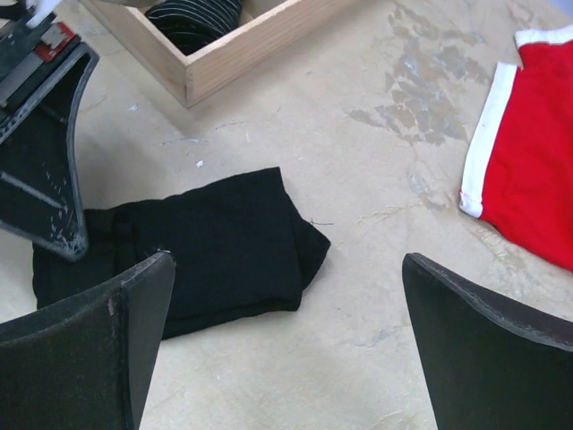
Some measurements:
distance from fingertips to the fabric at (246, 248) (cm)? Leave out the unit. 12.7
